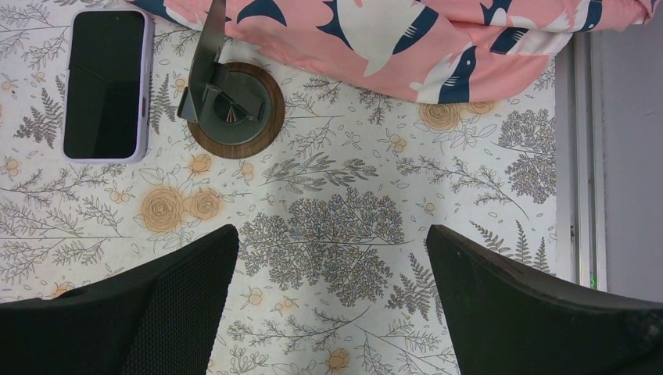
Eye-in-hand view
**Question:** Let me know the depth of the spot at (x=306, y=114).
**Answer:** approx. 12.8 in

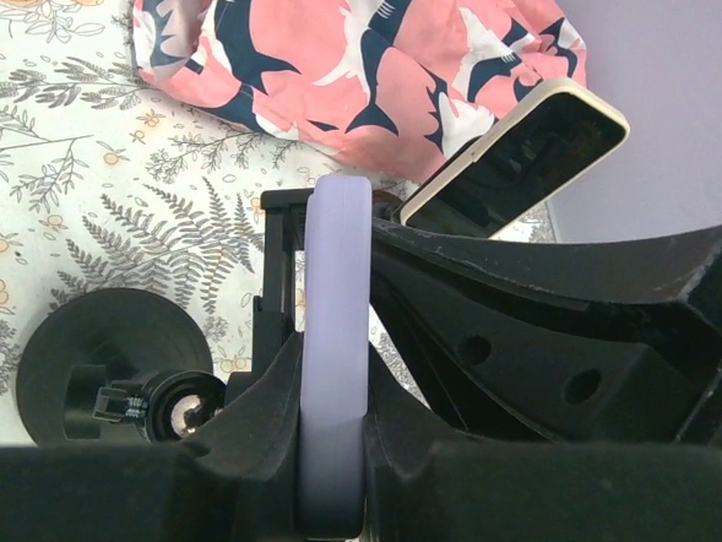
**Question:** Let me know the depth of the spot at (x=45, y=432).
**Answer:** approx. 11.2 in

